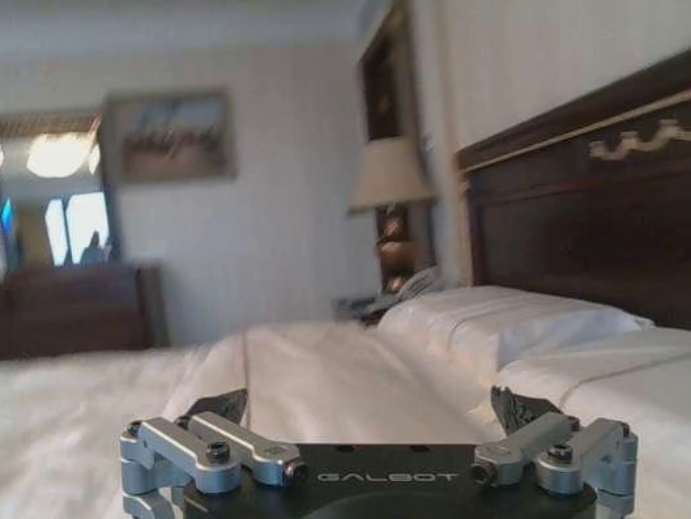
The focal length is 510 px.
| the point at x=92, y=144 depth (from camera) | 3.36 meters. |
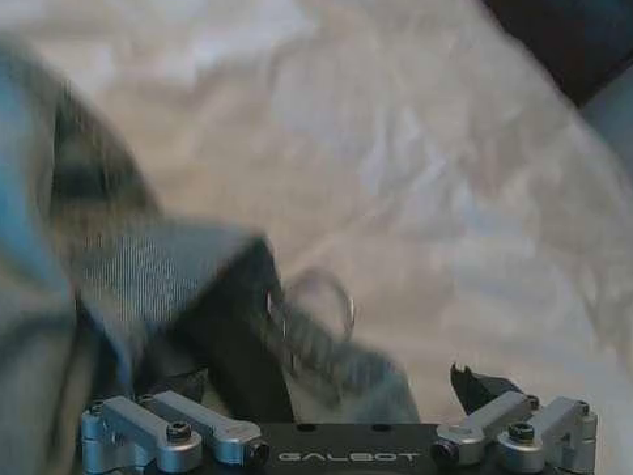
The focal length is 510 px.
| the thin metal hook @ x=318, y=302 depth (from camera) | 0.37 meters. |
